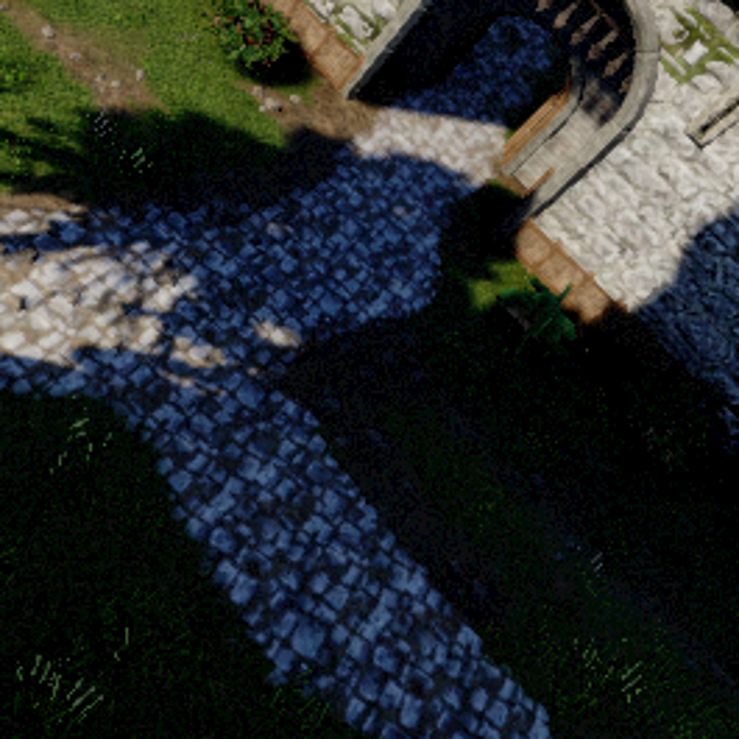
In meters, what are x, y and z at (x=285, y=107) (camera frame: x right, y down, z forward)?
(-1.81, -5.76, 19.06)

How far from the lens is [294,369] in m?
15.9

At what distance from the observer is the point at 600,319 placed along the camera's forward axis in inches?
821

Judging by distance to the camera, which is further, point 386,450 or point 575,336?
point 575,336

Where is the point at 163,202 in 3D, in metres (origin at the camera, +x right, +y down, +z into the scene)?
(-3.62, -3.06, 16.07)

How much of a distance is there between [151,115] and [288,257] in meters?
3.73

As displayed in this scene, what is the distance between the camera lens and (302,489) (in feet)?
47.7

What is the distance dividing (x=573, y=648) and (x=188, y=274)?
8817mm

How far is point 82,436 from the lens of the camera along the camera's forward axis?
13392 millimetres

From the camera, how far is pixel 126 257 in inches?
596

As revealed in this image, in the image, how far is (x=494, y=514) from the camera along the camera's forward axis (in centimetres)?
1609

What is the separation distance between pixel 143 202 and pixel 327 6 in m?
6.91

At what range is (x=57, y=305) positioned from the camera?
1411 centimetres

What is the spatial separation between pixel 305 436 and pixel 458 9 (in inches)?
455

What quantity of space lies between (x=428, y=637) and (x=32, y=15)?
12.9m

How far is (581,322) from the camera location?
69.2 ft

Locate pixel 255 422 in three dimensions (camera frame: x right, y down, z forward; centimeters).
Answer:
(-176, 72, 1490)

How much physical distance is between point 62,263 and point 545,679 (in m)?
9.78

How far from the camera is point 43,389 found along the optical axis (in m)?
13.4

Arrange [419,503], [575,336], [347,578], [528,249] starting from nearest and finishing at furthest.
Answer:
1. [347,578]
2. [419,503]
3. [575,336]
4. [528,249]

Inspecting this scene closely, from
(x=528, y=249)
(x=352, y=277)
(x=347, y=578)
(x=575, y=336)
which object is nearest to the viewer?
(x=347, y=578)

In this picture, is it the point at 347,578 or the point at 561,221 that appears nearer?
the point at 347,578
